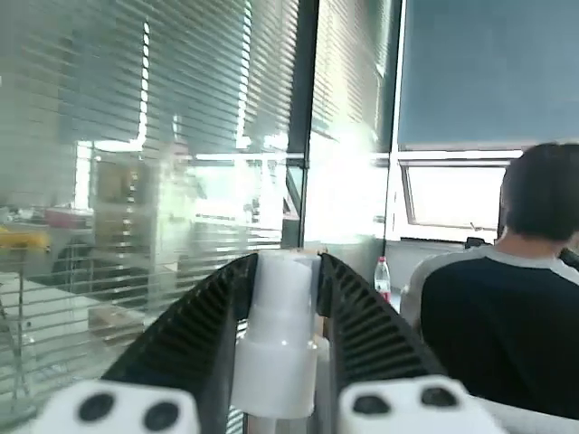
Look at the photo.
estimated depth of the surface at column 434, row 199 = 263 cm
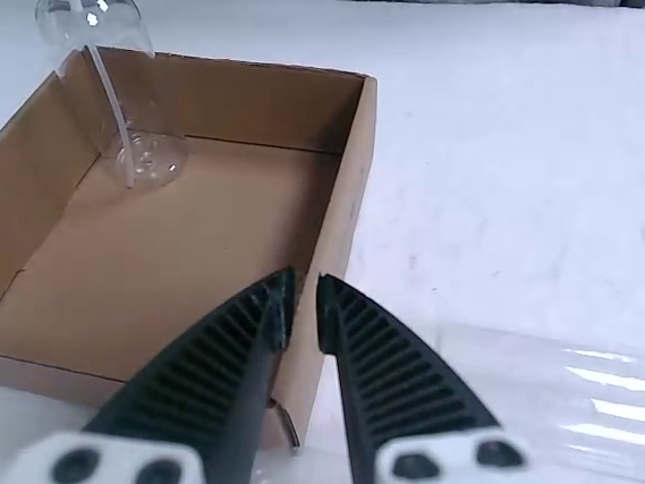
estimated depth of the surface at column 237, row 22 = 42 cm
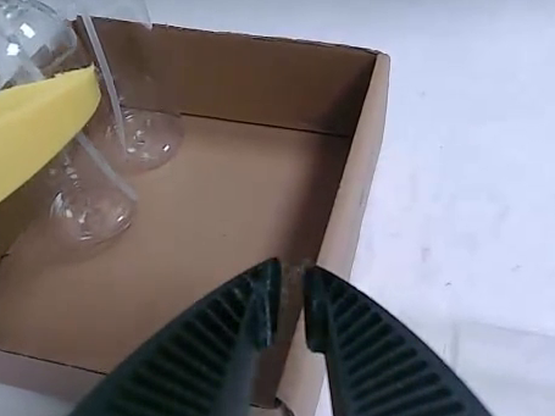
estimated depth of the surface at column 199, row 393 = 10 cm
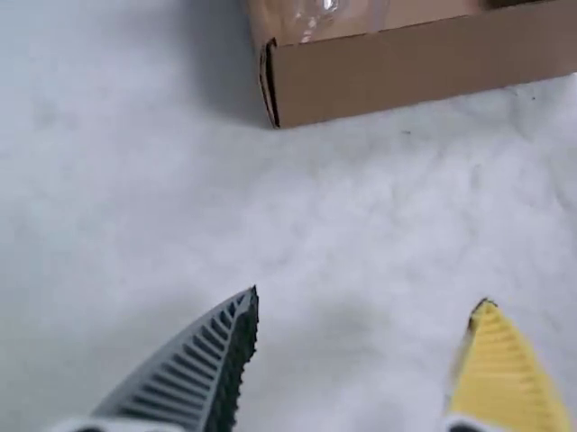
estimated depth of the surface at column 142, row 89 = 19 cm
